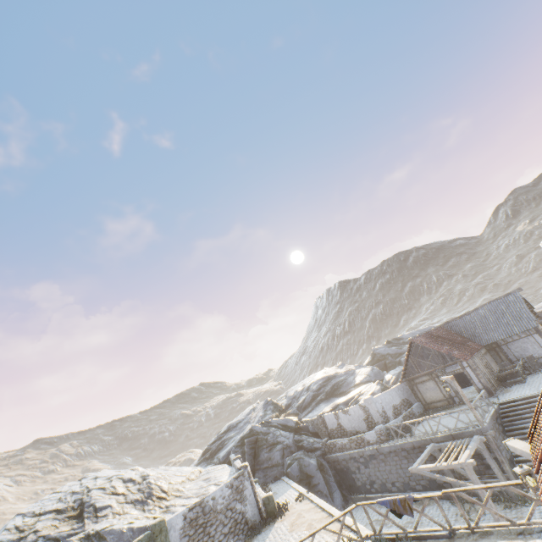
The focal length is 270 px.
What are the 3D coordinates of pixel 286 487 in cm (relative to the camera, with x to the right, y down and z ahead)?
(121, 1678, 2102)

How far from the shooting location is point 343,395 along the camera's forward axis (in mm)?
35188

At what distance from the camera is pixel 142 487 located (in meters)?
20.6

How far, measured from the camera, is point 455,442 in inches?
636

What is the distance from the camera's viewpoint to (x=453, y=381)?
17.0 metres

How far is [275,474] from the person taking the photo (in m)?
24.1

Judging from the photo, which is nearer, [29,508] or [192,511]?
[192,511]

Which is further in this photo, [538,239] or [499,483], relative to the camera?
[538,239]

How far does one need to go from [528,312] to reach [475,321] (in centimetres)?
412

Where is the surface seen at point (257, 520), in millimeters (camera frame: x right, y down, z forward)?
(-835, 14898, 16188)

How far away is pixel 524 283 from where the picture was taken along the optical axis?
6481cm

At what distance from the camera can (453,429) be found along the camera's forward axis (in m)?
17.1

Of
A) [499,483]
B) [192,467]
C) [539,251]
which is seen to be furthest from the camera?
[539,251]

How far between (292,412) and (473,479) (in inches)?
925

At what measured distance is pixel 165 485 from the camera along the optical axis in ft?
68.7

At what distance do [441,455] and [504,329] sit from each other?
1448 cm

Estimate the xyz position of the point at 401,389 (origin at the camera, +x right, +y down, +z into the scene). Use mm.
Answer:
(11942, 10783, 24734)

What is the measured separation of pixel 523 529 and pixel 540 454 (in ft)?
18.9

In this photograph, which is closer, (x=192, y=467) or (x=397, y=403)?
(x=397, y=403)

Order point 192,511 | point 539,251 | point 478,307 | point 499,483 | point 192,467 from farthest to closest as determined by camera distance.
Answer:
point 539,251 > point 192,467 > point 478,307 > point 192,511 > point 499,483

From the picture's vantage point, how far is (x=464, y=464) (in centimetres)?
1357

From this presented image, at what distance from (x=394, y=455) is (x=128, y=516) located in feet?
58.9

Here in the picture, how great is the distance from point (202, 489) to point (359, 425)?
13539mm
